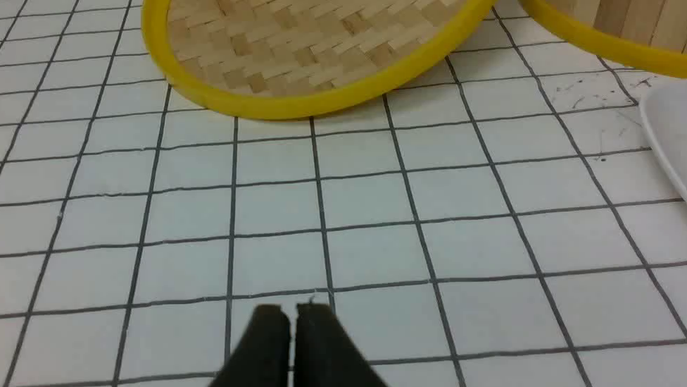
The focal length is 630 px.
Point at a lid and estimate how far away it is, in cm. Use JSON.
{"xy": [318, 23], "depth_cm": 45.0}
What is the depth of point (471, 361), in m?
0.259
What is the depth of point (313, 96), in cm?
37.9
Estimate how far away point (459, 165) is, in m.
0.349
